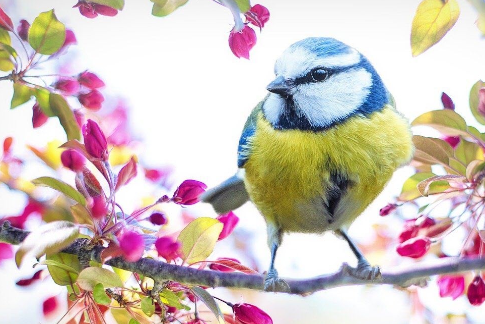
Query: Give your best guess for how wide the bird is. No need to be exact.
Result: 5 centimeters
